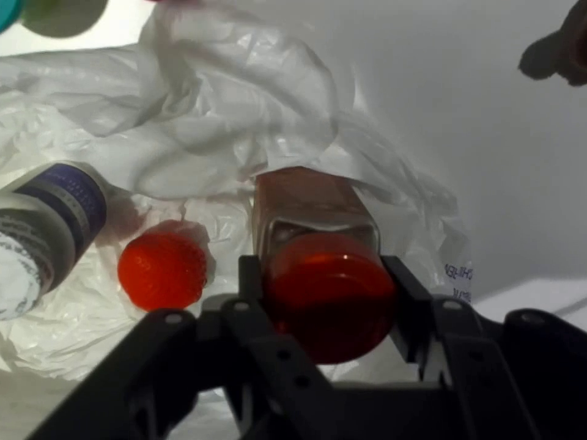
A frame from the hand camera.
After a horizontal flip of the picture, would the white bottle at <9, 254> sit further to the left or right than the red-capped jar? right
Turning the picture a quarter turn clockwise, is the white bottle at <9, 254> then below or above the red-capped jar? above
